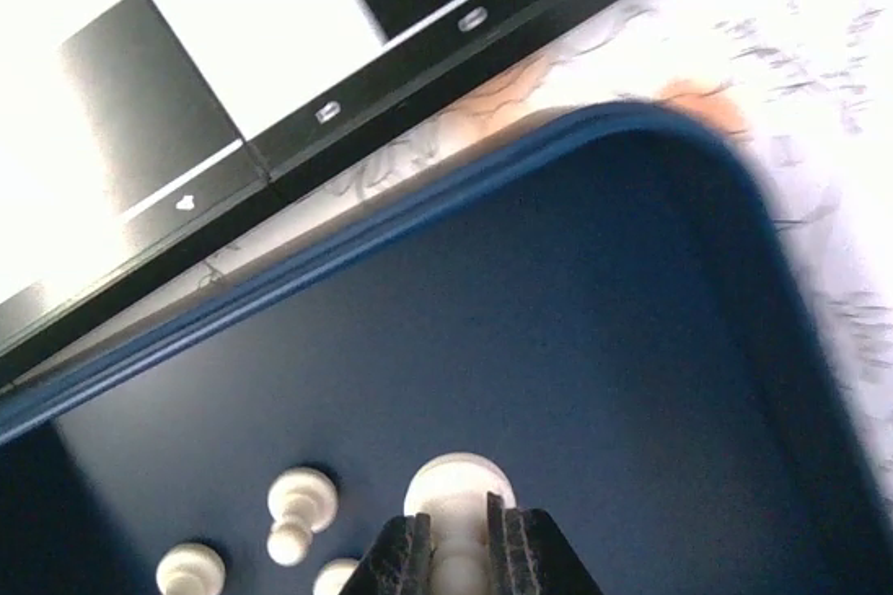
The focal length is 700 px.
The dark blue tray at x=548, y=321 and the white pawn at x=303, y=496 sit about 6.9 cm from each other.
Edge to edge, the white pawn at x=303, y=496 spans 1.5 cm.
